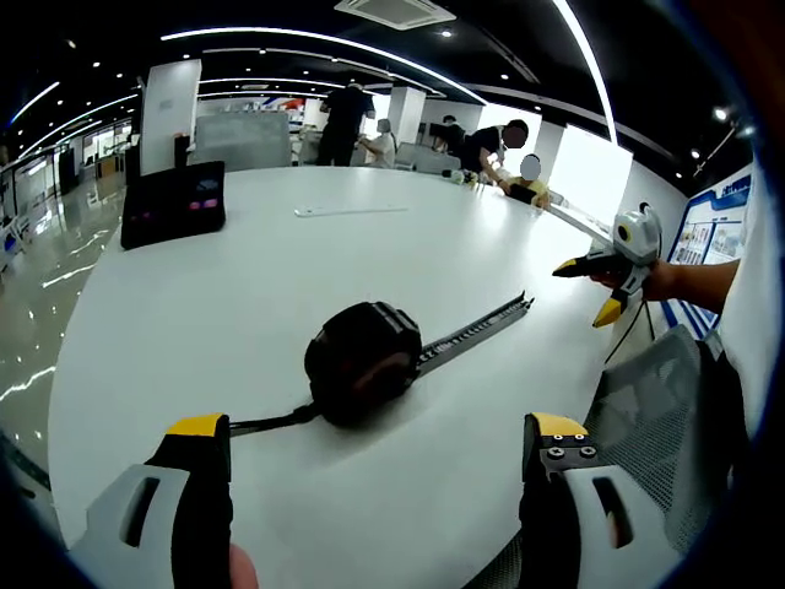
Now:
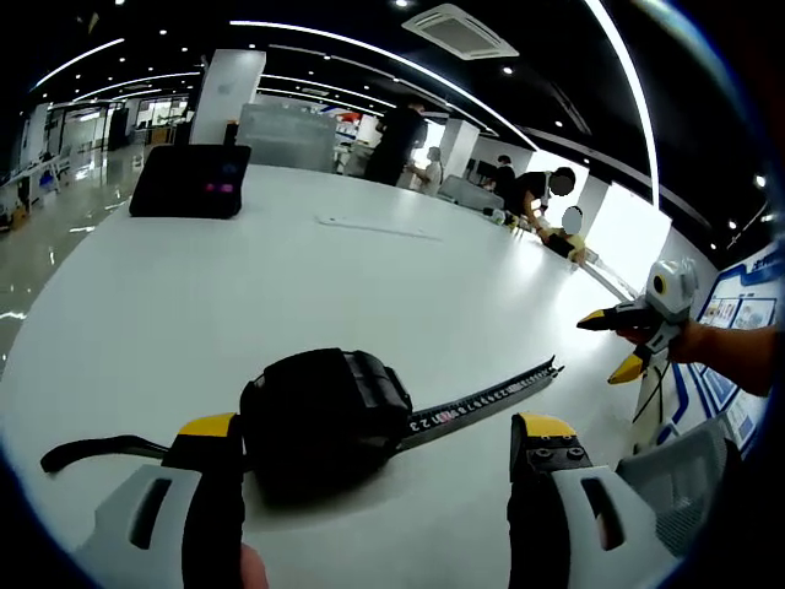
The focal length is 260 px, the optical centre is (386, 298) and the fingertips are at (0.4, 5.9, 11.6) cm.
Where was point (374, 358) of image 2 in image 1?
[388, 305]
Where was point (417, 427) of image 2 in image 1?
[425, 358]
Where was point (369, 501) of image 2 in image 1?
[397, 423]
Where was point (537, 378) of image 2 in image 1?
[512, 310]
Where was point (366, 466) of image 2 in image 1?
[395, 390]
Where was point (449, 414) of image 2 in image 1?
[446, 345]
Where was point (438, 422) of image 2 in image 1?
[439, 352]
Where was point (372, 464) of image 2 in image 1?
[399, 387]
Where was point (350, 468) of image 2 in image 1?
[385, 392]
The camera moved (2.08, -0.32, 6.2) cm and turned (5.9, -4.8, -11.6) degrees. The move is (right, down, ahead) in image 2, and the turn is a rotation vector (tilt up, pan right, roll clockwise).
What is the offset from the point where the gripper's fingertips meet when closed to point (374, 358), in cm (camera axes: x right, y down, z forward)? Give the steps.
Match in image 1: (388, 305)
Lens distortion: small
Without the rotation = (388, 305) rotated by (-5.9, 4.8, 11.6) degrees = (406, 334)
Shift in x = 406 - 374 = 32 px
Pixels from centre = 406 - 386 = 20 px
Depth = (focal length * move right - pixels from centre * move ahead) / shift = (260 * 2.08 - 20 * 6.2) / 32 = (540.8 - 124) / 32 = 416.8 / 32 = 13.0 cm
Right of the camera = (x - centre x) * depth / focal length = (374 - 386) * 13.0 / 260 = -0.6 cm
Down from the camera = (y - centre y) * depth / focal length = (358 - 298) * 13.0 / 260 = 3.0 cm
From the fingertips = (right, down, depth) - fingertips = (-0.6, 3.0, 13.0) - (0.4, 5.9, 11.6) = (-1.0, -2.9, 1.4) cm
Is that point where the fingertips would close? no
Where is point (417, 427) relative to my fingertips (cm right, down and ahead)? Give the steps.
Match in image 1: (425, 358)
Lens distortion: too large to triangulate
Depth by eye ~ 17.3 cm
Right of the camera ~ 2.3 cm
Down from the camera ~ 9.5 cm
From the fingertips = (right, down, depth) - fingertips = (2.3, 9.5, 17.3) - (0.4, 5.9, 11.6) = (1.9, 3.6, 5.7) cm
Is that point where the fingertips would close? no
